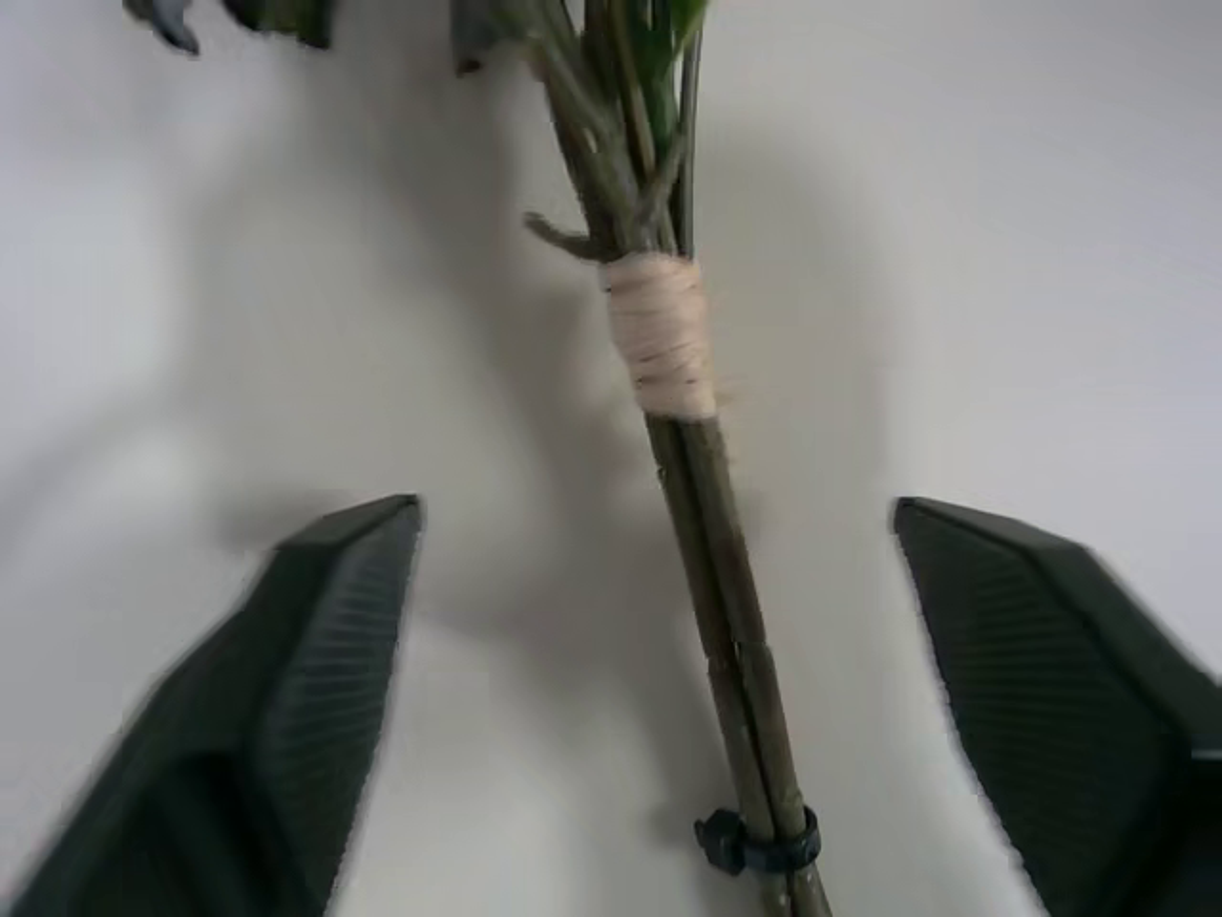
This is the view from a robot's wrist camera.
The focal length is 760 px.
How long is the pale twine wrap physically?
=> 2 centimeters.
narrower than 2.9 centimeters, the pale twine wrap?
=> Yep.
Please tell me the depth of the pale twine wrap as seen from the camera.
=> 11 centimeters.
